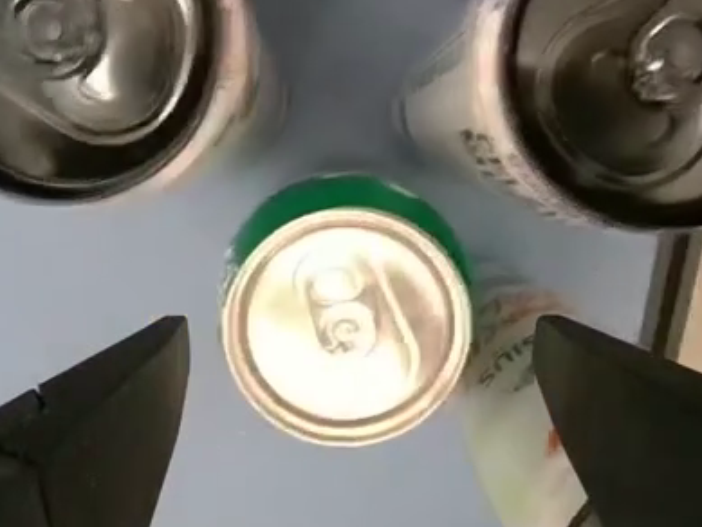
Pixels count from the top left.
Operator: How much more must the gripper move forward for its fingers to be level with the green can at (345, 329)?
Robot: 1.2 cm
